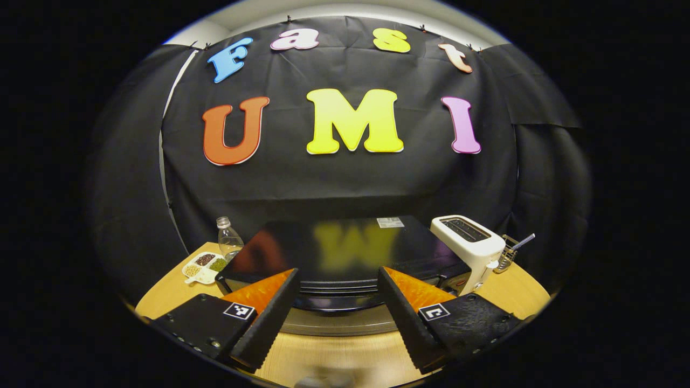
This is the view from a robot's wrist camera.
1. Report the depth difference of the surface at [246, 206] with respect to the white toaster near [468, 248].
Around 0.289 m
2. what depth is the surface at [463, 235] at
Around 0.282 m
3. How far off is the surface at [213, 160] from whoever took this picture?
Around 0.485 m
